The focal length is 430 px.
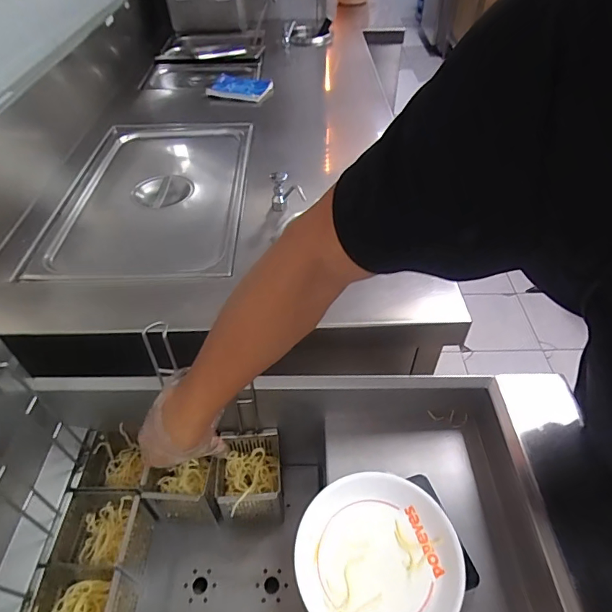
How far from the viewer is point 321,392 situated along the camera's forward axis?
1.930 ft

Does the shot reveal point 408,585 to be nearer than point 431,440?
Yes

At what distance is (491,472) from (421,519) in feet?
0.489

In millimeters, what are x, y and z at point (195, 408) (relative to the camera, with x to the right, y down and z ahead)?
(-112, 104, 440)

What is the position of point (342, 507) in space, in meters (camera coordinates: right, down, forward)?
(0.043, 0.236, 0.508)

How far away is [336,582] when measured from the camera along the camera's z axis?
462 millimetres

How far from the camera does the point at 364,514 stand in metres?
0.507

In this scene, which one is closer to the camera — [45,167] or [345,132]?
[45,167]

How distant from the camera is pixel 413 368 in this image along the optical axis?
663 millimetres

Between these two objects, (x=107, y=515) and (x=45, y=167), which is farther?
(x=45, y=167)

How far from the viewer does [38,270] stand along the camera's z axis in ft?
2.262

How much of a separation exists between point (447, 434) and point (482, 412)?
5.9 cm

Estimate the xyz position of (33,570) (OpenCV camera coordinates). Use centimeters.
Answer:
(-32.9, 32.0, 52.4)

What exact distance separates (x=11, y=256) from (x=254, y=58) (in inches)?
36.53

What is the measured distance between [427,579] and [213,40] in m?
1.637

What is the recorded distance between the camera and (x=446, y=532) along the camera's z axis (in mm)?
488

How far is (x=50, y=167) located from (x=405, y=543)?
1.193 metres

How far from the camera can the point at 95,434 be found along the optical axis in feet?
2.132

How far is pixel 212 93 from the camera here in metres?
1.134

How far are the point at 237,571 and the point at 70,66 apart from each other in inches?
51.26

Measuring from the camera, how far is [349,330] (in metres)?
0.592

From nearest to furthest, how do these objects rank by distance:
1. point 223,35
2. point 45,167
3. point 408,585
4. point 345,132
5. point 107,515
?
1. point 408,585
2. point 107,515
3. point 45,167
4. point 223,35
5. point 345,132

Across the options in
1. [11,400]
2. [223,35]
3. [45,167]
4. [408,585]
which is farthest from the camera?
[223,35]
